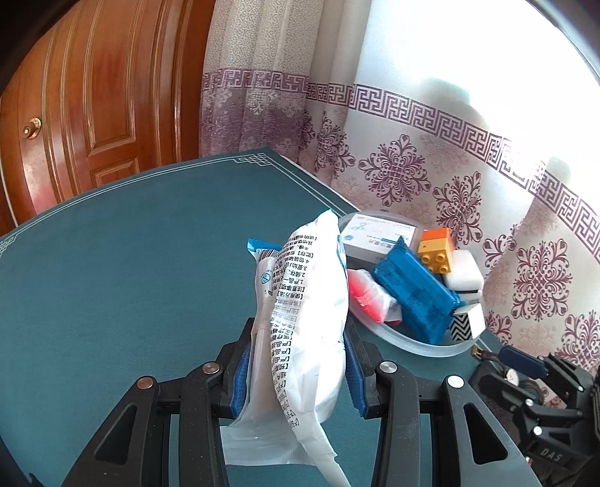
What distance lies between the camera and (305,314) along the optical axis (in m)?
0.090

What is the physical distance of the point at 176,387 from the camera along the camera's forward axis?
6.8 cm

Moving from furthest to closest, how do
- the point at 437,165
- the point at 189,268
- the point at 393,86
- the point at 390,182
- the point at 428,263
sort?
the point at 390,182, the point at 437,165, the point at 393,86, the point at 189,268, the point at 428,263

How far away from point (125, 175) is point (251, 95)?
0.554 meters

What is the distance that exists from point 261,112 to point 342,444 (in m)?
0.596

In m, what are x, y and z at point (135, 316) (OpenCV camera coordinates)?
(-0.163, 0.052, 0.180)

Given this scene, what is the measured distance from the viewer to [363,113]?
0.315 metres

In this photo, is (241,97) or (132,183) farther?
(241,97)

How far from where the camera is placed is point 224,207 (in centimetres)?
32.8

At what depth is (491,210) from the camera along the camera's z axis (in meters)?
0.220

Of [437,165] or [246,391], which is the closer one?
[246,391]

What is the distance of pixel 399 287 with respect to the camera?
20.2 cm

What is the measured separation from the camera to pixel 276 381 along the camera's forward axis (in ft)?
0.240

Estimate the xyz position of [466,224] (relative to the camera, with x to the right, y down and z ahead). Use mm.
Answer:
(242, -57, 274)

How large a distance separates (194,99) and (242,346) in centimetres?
87.1

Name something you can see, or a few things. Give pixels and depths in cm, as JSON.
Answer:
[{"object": "white printed packet", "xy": [303, 318], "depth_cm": 8.9}, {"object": "counter", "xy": [131, 262], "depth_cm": 22.3}]

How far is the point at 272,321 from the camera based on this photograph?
0.090 m

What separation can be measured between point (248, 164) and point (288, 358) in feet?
1.521
